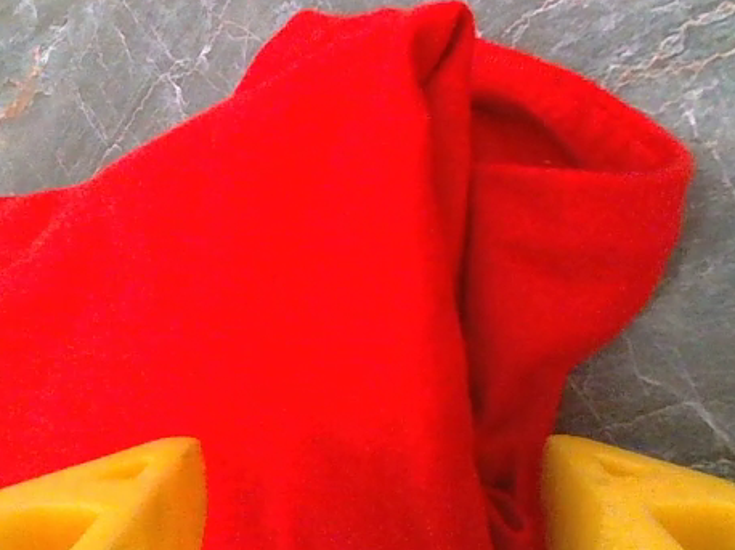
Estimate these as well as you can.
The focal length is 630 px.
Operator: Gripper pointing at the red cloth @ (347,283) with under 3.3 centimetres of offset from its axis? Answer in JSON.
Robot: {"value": true}
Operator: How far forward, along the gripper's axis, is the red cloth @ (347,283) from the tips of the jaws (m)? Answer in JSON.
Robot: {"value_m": 0.03}
